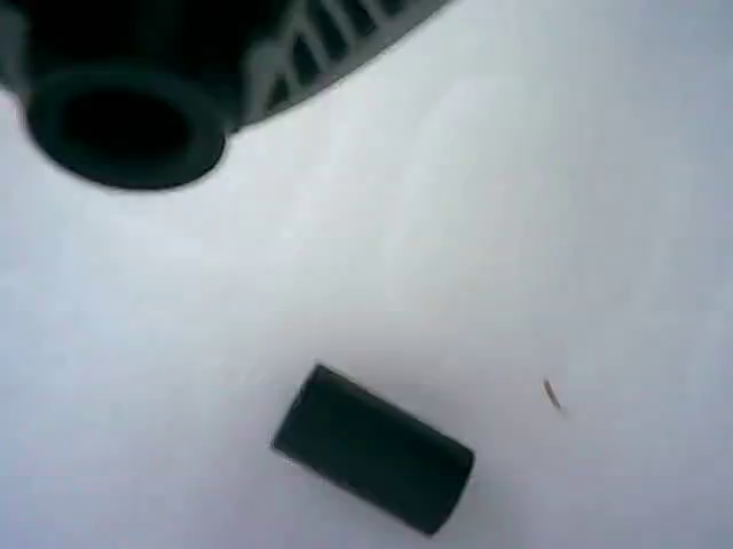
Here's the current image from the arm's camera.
Camera-to-point at x=53, y=366 range?
(a) 0.22 m (b) 0.13 m
Answer: a
depth from camera for the point at x=629, y=503
(a) 0.25 m (b) 0.16 m (c) 0.11 m
Answer: a
Less than 0.3 m from the camera: is that where the point at x=339, y=501 is?
(a) No (b) Yes
Answer: b
